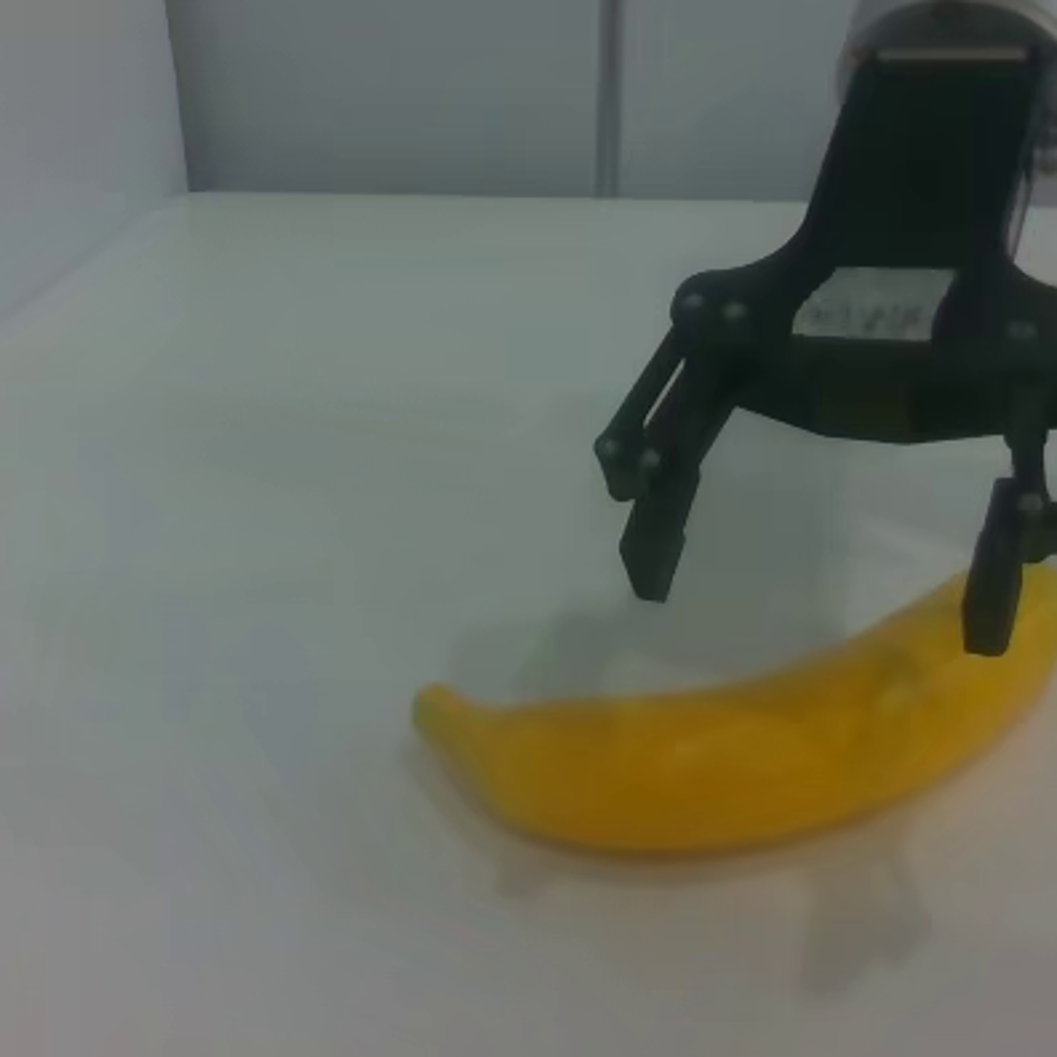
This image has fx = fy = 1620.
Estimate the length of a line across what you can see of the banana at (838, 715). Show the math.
Physical size ≈ 15.7 cm
Edge pixels: (476, 792), (1053, 670)
Apparent size = sqrt((1053 - 476)^2 + (792 - 670)^2) = 590 px
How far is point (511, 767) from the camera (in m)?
0.394
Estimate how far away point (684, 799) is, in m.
0.377
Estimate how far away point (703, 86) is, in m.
0.830
